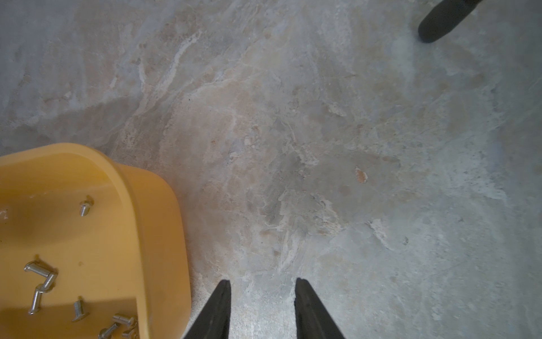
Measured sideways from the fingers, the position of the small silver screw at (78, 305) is 18 cm left.
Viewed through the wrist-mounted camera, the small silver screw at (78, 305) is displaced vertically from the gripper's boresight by 9 cm down.
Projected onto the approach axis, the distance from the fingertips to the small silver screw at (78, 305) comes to 5 cm.
